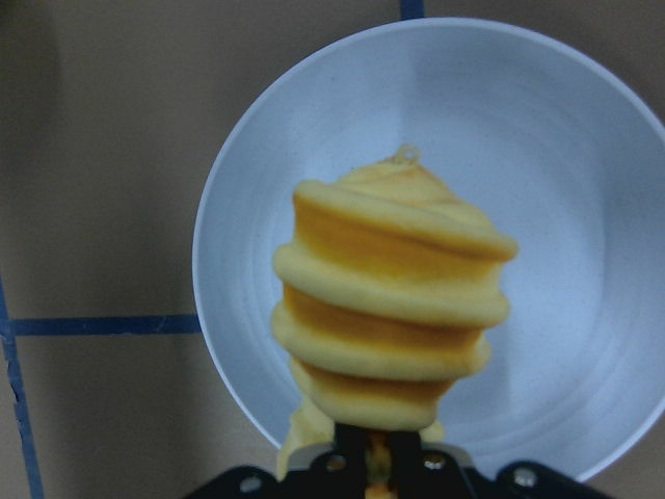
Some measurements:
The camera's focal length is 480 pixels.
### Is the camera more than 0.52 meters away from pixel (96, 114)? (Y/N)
N.

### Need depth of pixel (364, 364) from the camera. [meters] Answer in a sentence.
Looking through the camera, pixel (364, 364) is about 0.126 meters away.

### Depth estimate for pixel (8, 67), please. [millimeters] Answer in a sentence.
The distance between the lens and pixel (8, 67) is 251 millimeters.

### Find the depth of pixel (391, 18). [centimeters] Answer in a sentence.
From where the picture was taken, pixel (391, 18) is about 20.7 centimeters away.

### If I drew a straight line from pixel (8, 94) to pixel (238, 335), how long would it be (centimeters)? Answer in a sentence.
The Euclidean distance from pixel (8, 94) to pixel (238, 335) measures 17.9 centimeters.

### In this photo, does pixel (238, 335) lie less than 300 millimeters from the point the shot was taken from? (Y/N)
Y.

